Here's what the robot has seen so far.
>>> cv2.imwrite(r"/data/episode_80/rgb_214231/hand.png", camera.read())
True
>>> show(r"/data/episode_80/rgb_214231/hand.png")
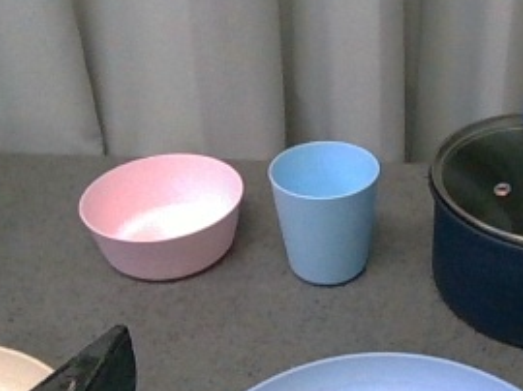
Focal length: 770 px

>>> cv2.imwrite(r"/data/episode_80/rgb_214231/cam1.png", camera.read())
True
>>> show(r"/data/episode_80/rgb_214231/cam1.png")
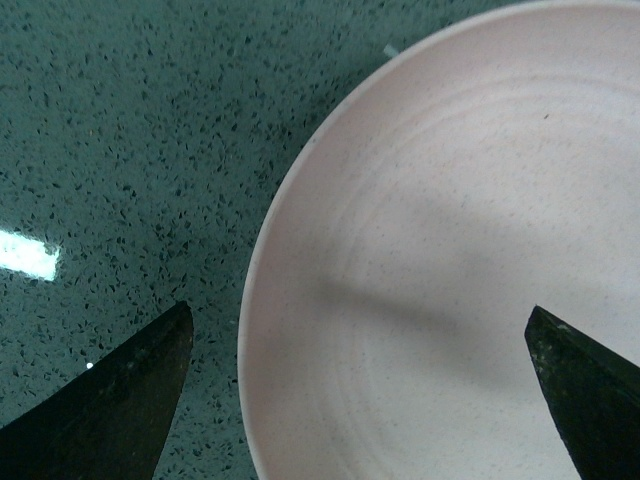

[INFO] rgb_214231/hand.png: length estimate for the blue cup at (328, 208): 10.6cm
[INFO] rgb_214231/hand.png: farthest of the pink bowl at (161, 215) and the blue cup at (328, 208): The pink bowl
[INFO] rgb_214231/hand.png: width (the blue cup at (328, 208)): 6.7cm
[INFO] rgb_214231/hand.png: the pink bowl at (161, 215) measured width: 11.4cm
